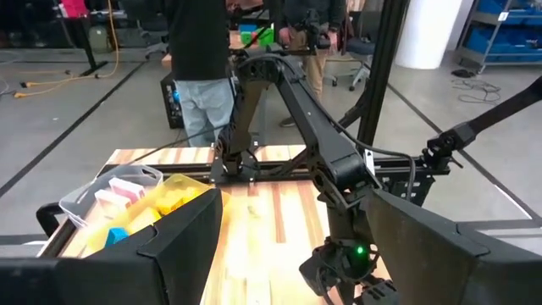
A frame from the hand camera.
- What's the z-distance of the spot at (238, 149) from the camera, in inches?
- 28.8 in.
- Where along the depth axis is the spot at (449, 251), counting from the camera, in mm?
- 64 mm.
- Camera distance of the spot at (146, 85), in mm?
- 3710 mm.
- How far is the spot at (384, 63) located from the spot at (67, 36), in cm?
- 562.9 cm.
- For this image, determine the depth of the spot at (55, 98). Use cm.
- 334.0 cm.
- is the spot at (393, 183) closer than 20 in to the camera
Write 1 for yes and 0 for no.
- 0
